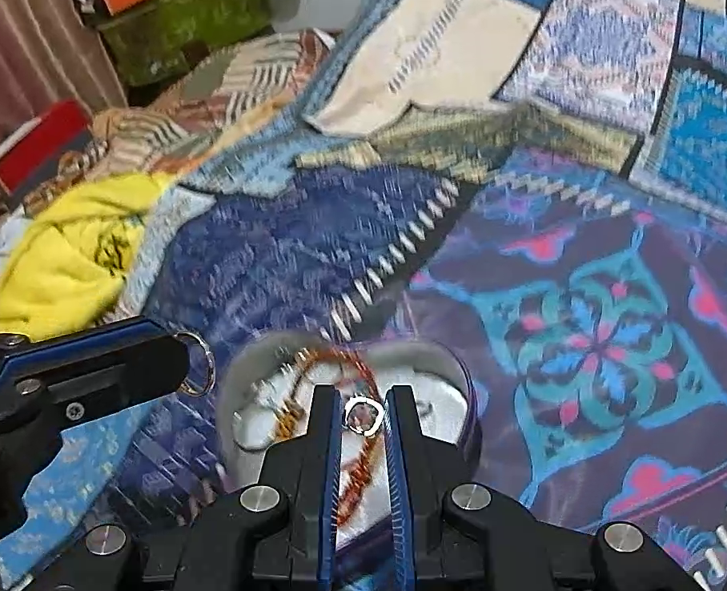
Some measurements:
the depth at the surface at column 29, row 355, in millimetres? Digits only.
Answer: 115
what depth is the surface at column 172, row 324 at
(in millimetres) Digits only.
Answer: 298
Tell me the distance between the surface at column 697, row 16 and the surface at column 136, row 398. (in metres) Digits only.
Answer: 0.685
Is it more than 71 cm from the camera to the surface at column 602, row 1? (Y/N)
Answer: N
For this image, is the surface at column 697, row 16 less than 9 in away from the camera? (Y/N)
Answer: N
